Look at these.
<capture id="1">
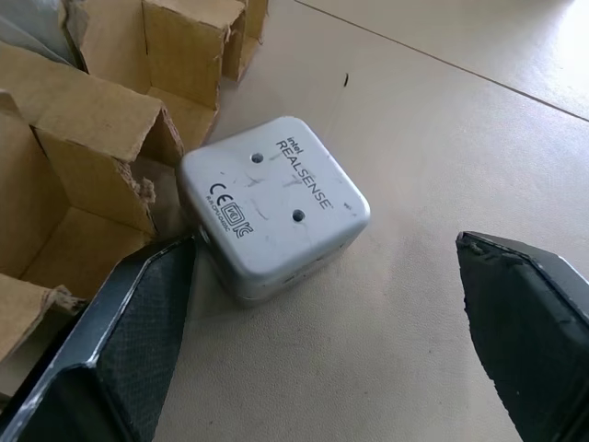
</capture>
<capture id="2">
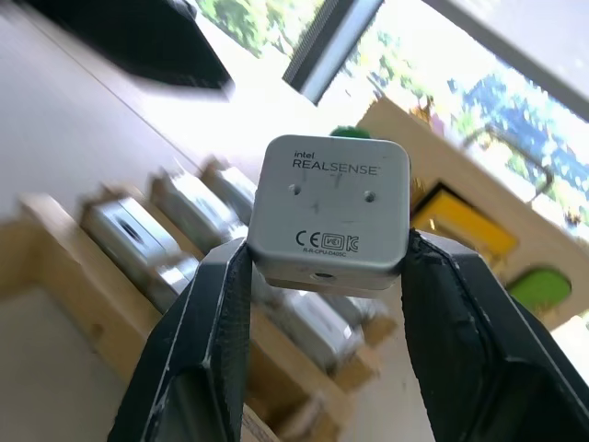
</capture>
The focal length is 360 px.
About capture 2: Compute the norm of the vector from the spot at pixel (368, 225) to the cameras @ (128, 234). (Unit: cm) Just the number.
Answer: 11.8
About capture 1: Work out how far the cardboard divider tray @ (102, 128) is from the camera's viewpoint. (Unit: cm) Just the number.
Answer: 7.3
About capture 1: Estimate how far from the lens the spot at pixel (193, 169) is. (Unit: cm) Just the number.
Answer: 8.5
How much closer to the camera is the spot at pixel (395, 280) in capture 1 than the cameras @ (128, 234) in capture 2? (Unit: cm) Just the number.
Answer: 5.8
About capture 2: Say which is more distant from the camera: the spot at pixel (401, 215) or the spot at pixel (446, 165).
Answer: spot at pixel (446, 165)
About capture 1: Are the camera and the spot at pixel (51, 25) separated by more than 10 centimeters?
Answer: No
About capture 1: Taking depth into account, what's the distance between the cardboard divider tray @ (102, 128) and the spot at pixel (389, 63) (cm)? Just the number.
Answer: 12.2
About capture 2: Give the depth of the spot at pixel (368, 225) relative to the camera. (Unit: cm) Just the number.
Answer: 9.5
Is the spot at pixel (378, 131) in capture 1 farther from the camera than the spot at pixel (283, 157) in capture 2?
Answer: Yes
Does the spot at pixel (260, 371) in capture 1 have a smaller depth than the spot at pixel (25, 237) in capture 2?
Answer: Yes
